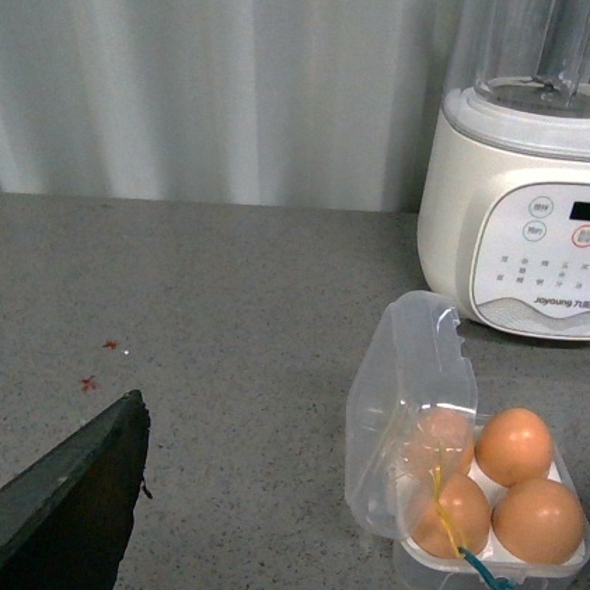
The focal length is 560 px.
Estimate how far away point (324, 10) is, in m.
0.586
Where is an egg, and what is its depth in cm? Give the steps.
Pixel: (540, 517)
Edges: (492, 522), (585, 522)
Apparent size = 585 - 492 = 93 px
Actual size ≈ 4.4 cm
Distance from the camera = focal length * actual size / apparent size = 560 * 4.4 / 93 = 26.5 cm
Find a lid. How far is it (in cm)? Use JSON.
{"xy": [415, 377], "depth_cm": 24.3}
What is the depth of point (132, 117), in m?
0.641
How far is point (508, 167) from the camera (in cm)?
40.1
